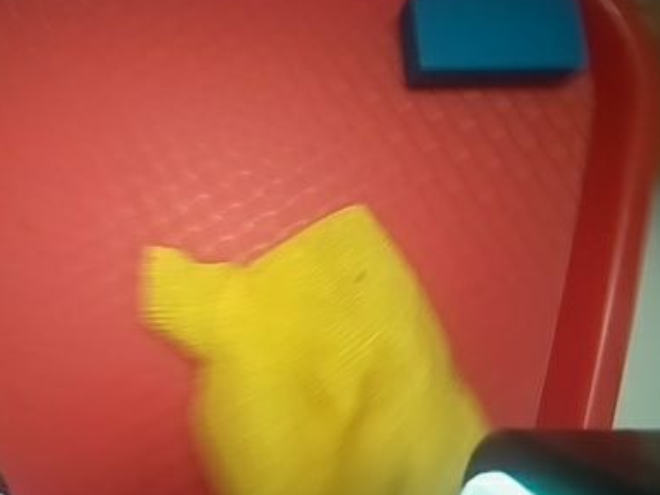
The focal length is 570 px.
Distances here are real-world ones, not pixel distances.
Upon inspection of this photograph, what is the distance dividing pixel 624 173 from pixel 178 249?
6.85 inches

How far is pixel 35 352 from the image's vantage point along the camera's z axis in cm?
19.1

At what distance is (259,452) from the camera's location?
0.594 feet

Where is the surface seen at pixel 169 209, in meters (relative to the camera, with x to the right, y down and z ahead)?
(-0.060, -0.015, 0.211)

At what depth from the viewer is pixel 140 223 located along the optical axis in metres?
0.208

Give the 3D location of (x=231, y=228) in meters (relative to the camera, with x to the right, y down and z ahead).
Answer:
(-0.036, -0.007, 0.214)

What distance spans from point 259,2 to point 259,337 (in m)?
0.136

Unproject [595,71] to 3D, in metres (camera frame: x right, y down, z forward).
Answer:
(0.110, -0.073, 0.256)

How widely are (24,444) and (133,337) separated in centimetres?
5.6

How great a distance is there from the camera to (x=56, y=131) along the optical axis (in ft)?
0.678

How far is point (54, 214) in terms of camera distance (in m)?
0.201

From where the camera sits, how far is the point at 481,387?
22.5cm

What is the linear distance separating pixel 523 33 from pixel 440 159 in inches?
2.31

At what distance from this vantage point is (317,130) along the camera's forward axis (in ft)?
0.753

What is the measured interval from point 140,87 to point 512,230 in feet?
0.514

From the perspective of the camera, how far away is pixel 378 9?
0.802 ft

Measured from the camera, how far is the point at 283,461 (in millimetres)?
181
